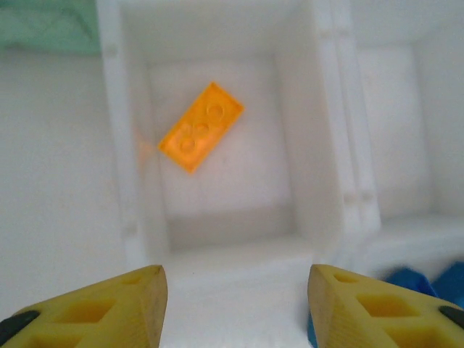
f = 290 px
In this picture, the yellow-orange lego at pixel <214, 112> is positioned, with respect to the blue block at pixel <448, 286>, to the left.
Looking at the image, the yellow-orange lego at pixel <214, 112> is positioned relative to the blue block at pixel <448, 286> in this vertical direction: up.
